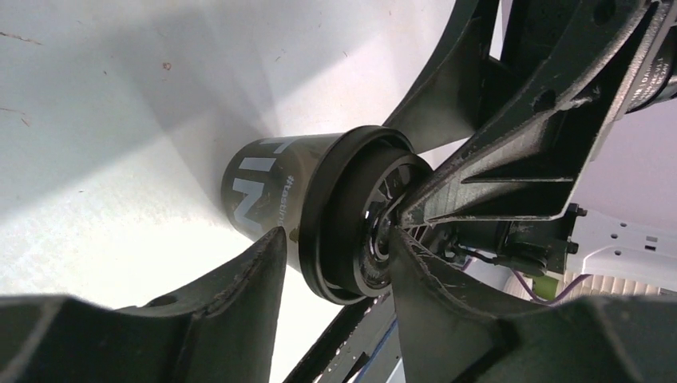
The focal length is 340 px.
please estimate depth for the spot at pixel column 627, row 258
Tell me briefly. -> 35.1 centimeters from the camera.
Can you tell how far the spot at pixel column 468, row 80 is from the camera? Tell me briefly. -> I'd say 19.4 centimeters.
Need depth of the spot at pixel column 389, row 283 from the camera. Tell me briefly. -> Roughly 17.1 centimeters.
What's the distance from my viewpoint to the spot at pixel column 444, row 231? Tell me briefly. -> Somewhere near 46.3 centimeters.
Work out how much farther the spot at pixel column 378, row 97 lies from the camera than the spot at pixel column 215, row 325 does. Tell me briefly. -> 25.6 centimeters more distance.
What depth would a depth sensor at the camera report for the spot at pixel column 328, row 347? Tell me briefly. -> Depth: 32.7 centimeters.
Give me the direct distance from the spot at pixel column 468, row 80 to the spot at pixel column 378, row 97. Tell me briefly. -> Just about 13.3 centimeters.
